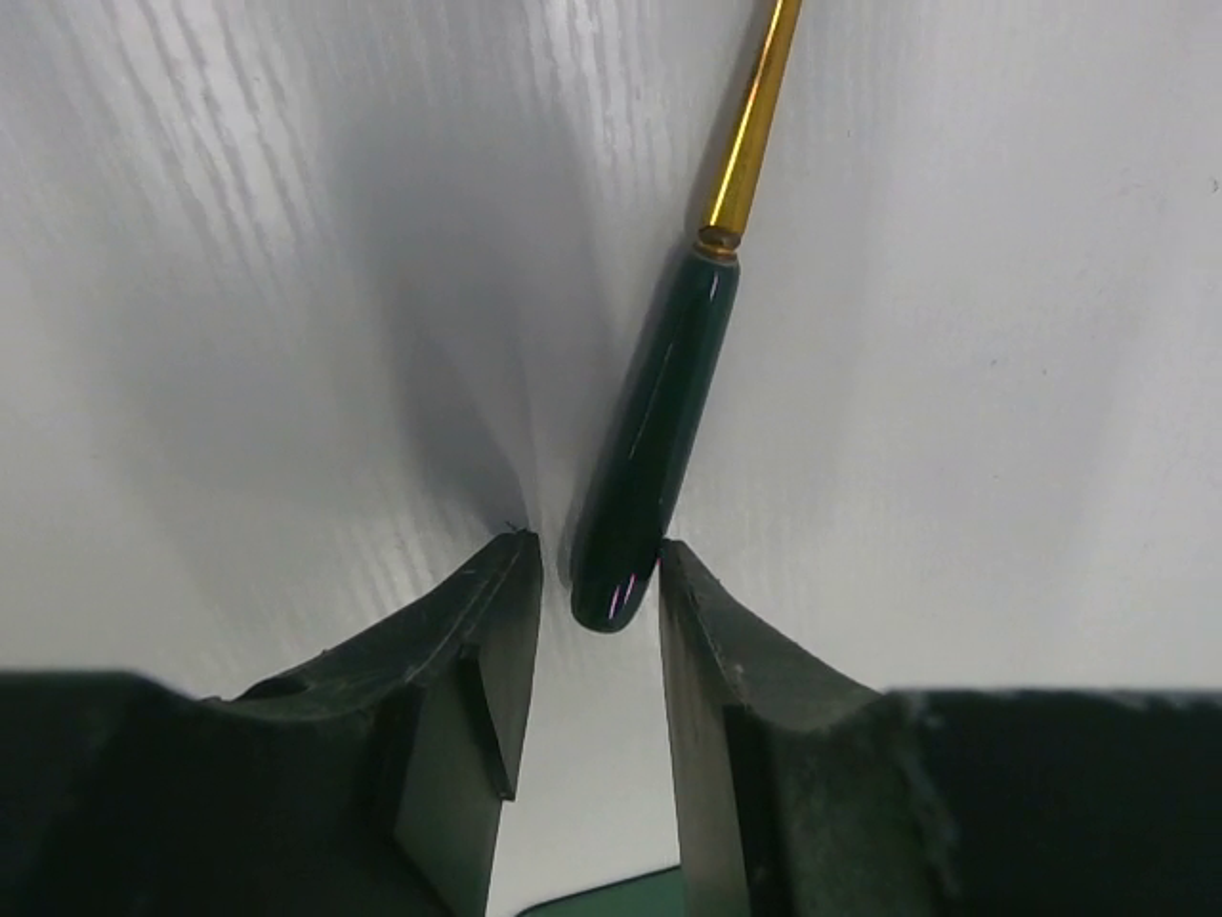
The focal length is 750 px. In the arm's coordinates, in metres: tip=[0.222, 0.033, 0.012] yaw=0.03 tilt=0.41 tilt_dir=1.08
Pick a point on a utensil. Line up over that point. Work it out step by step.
Utensil: at (659, 419)
Where the gripper would land: (596, 547)
Error right in the picture ≈ 0.011 m
Error up in the picture ≈ 0.029 m
Picture right, in the arm's axes = (cos(yaw), sin(yaw)) = (cos(0.03), sin(0.03)) = (1.000, 0.030)
Picture up, in the arm's axes = (-sin(yaw), cos(yaw)) = (-0.030, 1.000)
Move = error right × picture right + error up × picture up = 0.011 × (1.000, 0.030) + 0.029 × (-0.030, 1.000) = (0.010, 0.029) m
New position = tip + move = (0.222, 0.033) + (0.010, 0.029) = (0.232, 0.062) m
Distance to move = √(0.010² + 0.029²) = 0.031 m
Lined up to begin with (within 0.02 m)? 0.031 ≥ 0.02, so no
